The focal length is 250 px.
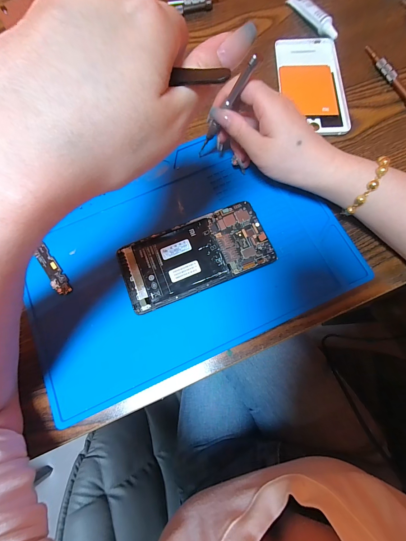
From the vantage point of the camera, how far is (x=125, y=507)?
0.389 metres

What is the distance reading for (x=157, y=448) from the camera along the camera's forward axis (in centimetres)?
48.6

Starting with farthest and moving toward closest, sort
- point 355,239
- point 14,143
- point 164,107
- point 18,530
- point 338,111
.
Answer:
point 338,111 → point 355,239 → point 18,530 → point 164,107 → point 14,143

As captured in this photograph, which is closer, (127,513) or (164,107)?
(164,107)

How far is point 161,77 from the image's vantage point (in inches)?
4.03

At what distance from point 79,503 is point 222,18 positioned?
0.739m

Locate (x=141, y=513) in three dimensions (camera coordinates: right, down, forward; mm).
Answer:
(-99, 396, 400)

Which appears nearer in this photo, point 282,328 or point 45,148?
point 45,148

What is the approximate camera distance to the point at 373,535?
0.173 metres

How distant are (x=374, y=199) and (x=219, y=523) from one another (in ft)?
1.009

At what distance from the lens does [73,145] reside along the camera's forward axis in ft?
0.309

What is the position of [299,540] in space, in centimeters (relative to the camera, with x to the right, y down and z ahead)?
(7.6, 21.3, 19.2)

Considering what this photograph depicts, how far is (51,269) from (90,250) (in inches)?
1.70

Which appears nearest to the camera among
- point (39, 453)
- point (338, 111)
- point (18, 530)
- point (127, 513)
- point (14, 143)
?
point (14, 143)

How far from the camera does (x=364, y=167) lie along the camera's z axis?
0.216 meters

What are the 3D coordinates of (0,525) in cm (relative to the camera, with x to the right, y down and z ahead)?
(-12.2, 15.3, 14.9)

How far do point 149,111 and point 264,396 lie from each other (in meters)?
0.373

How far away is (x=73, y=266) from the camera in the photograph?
0.260 meters

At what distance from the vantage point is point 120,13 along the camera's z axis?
0.306 feet

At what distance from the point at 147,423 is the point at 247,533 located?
34.6cm

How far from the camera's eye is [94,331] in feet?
0.786

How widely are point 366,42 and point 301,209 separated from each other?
27.3 cm
